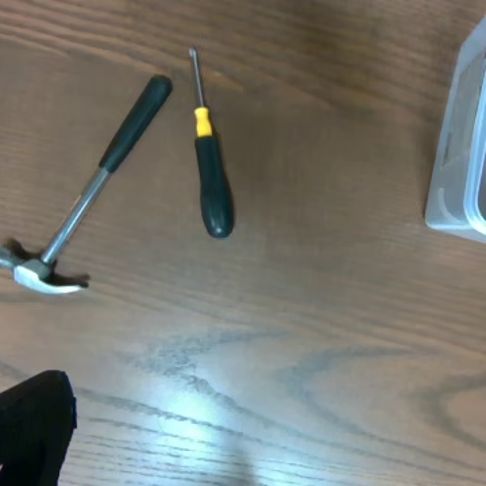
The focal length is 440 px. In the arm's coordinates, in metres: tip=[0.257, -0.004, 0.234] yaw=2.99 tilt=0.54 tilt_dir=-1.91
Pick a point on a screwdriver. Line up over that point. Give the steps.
Screwdriver: pixel (215, 195)
Spot straight below the gripper: (252, 310)
Gap right in the picture ≈ -0.029 m
Gap up in the picture ≈ 0.087 m
Picture right, in the arm's axes = (cos(yaw), sin(yaw)) = (cos(2.99), sin(2.99)) = (-0.989, 0.151)
Picture up, in the arm's axes = (-sin(yaw), cos(yaw)) = (-0.151, -0.989)
Move = gap right × picture right + gap up × picture up = -0.029 × (-0.989, 0.151) + 0.087 × (-0.151, -0.989) = (0.016, -0.090) m
Target = tip + move = (0.257, -0.004) + (0.016, -0.090) = (0.273, -0.094) m
Distance to move = √(0.016² + (-0.090)²) = 0.091 m
Lined up before the move (within 0.02 m)? 0.091 ≥ 0.02, so no
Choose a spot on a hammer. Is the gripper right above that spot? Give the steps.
Hammer: pixel (33, 265)
Spot straight below the gripper: (252, 310)
Gap right in the picture ≈ -0.160 m
Gap up in the picture ≈ 0.032 m
Picture right, in the arm's axes = (cos(yaw), sin(yaw)) = (cos(2.99), sin(2.99)) = (-0.989, 0.151)
Picture up, in the arm's axes = (-sin(yaw), cos(yaw)) = (-0.151, -0.989)
Move = gap right × picture right + gap up × picture up = -0.160 × (-0.989, 0.151) + 0.032 × (-0.151, -0.989) = (0.153, -0.056) m
Target = tip + move = (0.257, -0.004) + (0.153, -0.056) = (0.410, -0.060) m
Distance to move = √(0.153² + (-0.056)²) = 0.163 m
Lined up (within 0.02 m)? 0.163 ≥ 0.02, so no
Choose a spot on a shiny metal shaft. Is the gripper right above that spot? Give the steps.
Shiny metal shaft: pixel (92, 189)
Spot straight below the gripper: (252, 310)
Gap right in the picture ≈ -0.122 m
Gap up in the picture ≈ 0.090 m
Picture right, in the arm's axes = (cos(yaw), sin(yaw)) = (cos(2.99), sin(2.99)) = (-0.989, 0.151)
Picture up, in the arm's axes = (-sin(yaw), cos(yaw)) = (-0.151, -0.989)
Move = gap right × picture right + gap up × picture up = -0.122 × (-0.989, 0.151) + 0.090 × (-0.151, -0.989) = (0.107, -0.107) m
Target = tip + move = (0.257, -0.004) + (0.107, -0.107) = (0.364, -0.111) m
Distance to move = √(0.107² + (-0.107)²) = 0.151 m
Lined up (within 0.02 m)? 0.151 ≥ 0.02, so no
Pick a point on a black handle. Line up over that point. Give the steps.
Black handle: pixel (153, 99)
Spot straight below the gripper: (252, 310)
Gap right in the picture ≈ -0.079 m
Gap up in the picture ≈ 0.160 m
Picture right, in the arm's axes = (cos(yaw), sin(yaw)) = (cos(2.99), sin(2.99)) = (-0.989, 0.151)
Picture up, in the arm's axes = (-sin(yaw), cos(yaw)) = (-0.151, -0.989)
Move = gap right × picture right + gap up × picture up = -0.079 × (-0.989, 0.151) + 0.160 × (-0.151, -0.989) = (0.054, -0.170) m
Target = tip + move = (0.257, -0.004) + (0.054, -0.170) = (0.311, -0.174) m
Distance to move = √(0.054² + (-0.170)²) = 0.178 m
Lined up before the move (within 0.02 m)? 0.178 ≥ 0.02, so no
